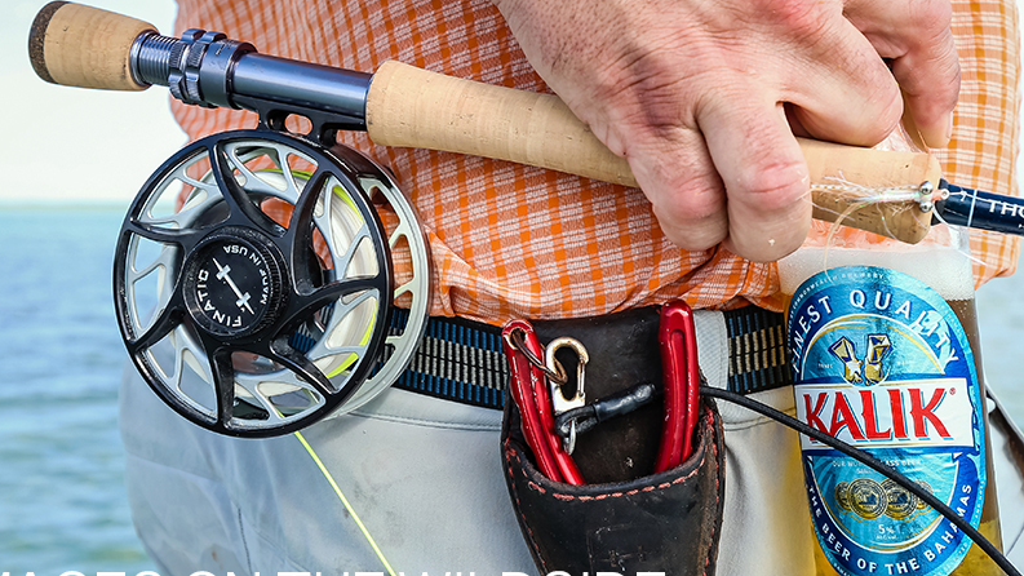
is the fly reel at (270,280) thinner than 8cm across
no
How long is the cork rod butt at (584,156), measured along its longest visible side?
17.2cm
